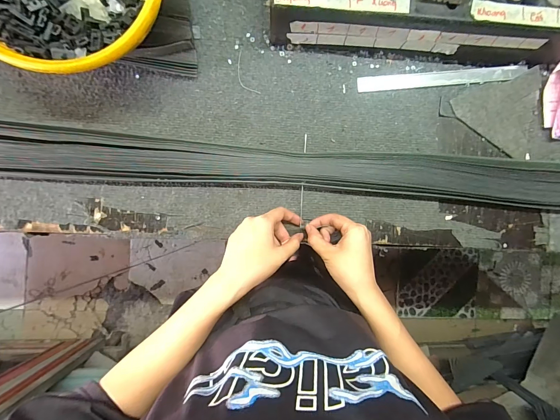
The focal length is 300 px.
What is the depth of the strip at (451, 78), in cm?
45.5
